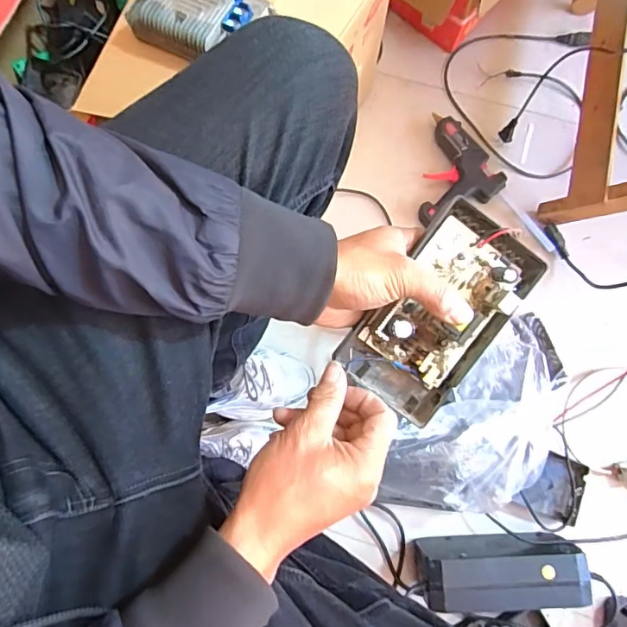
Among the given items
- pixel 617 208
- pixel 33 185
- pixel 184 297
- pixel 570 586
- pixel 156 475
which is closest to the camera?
pixel 33 185

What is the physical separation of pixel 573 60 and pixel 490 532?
2.609 ft

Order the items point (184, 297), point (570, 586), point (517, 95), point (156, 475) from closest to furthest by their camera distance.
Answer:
point (184, 297) < point (156, 475) < point (570, 586) < point (517, 95)

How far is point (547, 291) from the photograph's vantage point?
798mm

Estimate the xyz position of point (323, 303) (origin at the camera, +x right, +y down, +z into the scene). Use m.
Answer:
(0.007, -0.007, 0.352)

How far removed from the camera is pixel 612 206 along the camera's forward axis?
72.3cm

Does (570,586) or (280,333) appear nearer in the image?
(570,586)

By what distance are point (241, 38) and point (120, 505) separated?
1.142ft

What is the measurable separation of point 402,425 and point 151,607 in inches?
17.06

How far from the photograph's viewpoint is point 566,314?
795mm

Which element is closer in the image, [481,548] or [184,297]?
[184,297]

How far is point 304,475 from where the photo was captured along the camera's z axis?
316mm

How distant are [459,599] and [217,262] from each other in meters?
0.564

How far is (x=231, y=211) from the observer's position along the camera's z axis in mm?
316

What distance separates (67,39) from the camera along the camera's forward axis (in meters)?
0.726

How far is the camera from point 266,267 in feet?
1.074

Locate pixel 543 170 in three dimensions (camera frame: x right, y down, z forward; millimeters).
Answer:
(406, -252, 860)

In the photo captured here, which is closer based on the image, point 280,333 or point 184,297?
point 184,297

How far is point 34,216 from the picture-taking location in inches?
10.45

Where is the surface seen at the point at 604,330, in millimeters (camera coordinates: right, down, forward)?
(476, 28, 796)

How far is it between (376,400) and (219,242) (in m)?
0.163

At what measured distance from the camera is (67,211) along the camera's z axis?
267 mm

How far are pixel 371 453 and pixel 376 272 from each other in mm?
126
